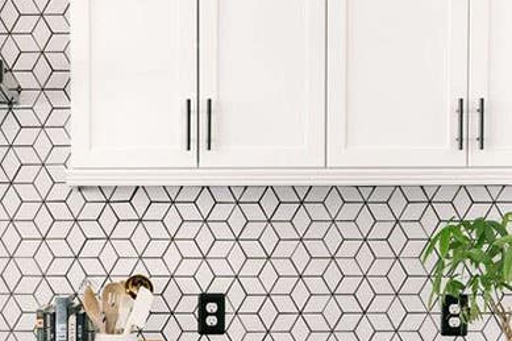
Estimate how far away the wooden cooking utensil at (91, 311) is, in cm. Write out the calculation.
Opposite edges: (85, 285), (103, 332)
True span ≈ 14.9 cm
Span in pixels = √((103 - 85)² + (332 - 285)²) = 50 px
Focal length ≈ 1080 px
Depth = focal length · true span / span in pixels = 1080 · 14.9 / 50 = 321.8 cm
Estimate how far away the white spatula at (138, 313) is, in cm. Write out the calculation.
Opposite edges: (148, 289), (132, 333)
True span ≈ 13.9 cm
Span in pixels = √((148 - 132)² + (333 - 289)²) = 47 px
Depth = focal length · true span / span in pixels = 1080 · 13.9 / 47 = 319.4 cm
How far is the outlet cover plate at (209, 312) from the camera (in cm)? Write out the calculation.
Opposite edges: (210, 293), (210, 335)
True span ≈ 13.3 cm
Span in pixels = 335 - 293 = 42 px
Depth = focal length · true span / span in pixels = 1080 · 13.3 / 42 = 342.0 cm
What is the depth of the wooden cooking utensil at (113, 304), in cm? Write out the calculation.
Opposite edges: (112, 281), (112, 333)
True span ≈ 15.5 cm
Span in pixels = 333 - 281 = 52 px
Depth = focal length · true span / span in pixels = 1080 · 15.5 / 52 = 321.9 cm
